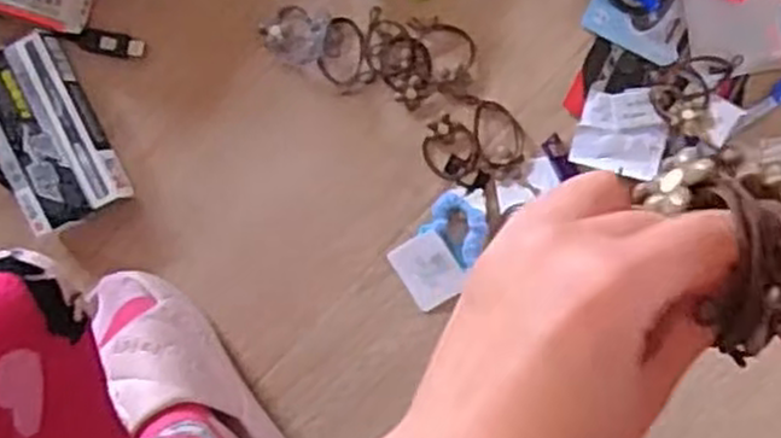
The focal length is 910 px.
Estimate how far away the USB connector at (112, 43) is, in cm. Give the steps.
Endpoints: (79, 38), (147, 51)
Real size ≈ 5.5 cm
Size in pixels = √((147 - 79)² + (51 - 38)²) = 69 px
Distance = focal length × real size / size in pixels = 910 × 5.5 / 69 = 72.5 cm
